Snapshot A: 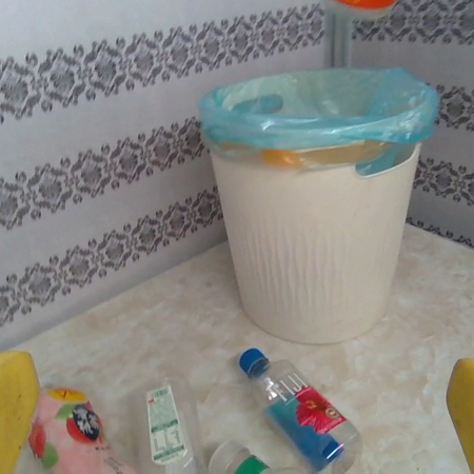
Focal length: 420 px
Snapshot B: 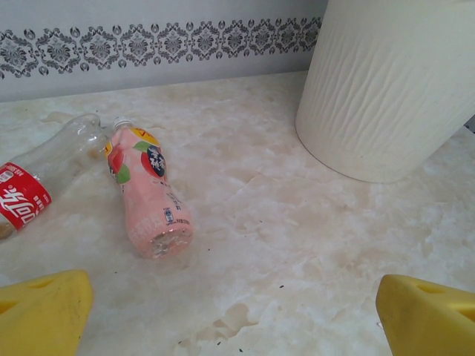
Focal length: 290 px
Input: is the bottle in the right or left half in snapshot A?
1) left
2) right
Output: 2) right
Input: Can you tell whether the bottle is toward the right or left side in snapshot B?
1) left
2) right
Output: 1) left
